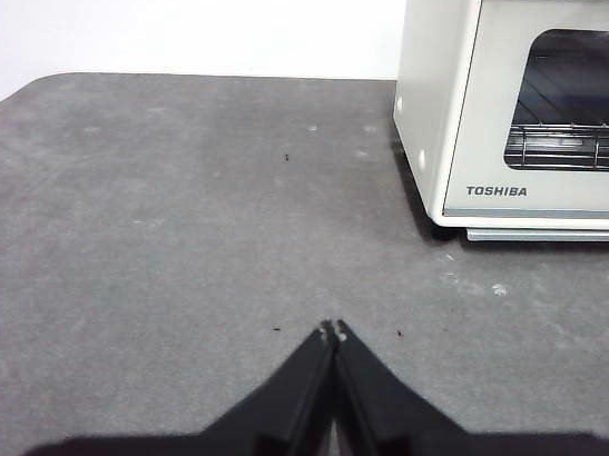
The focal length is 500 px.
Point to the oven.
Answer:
(547, 101)

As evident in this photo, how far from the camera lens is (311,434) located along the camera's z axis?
0.090 meters

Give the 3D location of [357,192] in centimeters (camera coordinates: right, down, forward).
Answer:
(4.8, -3.1, 44.9)

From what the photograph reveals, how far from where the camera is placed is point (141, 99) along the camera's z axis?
0.656m

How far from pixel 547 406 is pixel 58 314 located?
28.3cm

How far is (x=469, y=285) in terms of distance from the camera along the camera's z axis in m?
0.337

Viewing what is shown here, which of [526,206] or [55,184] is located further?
[55,184]

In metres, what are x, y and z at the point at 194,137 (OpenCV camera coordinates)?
(-0.118, -0.098, 0.553)

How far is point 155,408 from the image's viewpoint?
25.7 cm

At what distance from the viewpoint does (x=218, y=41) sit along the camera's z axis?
72.3 centimetres

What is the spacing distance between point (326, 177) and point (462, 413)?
0.271 meters

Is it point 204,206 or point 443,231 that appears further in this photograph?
point 204,206

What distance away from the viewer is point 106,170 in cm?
48.3

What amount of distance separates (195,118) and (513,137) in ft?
1.287

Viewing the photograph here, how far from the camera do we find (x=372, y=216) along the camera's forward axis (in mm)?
414

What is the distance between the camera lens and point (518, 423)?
246mm

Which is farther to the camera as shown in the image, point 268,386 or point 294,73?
point 294,73

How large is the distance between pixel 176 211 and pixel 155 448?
0.377 m
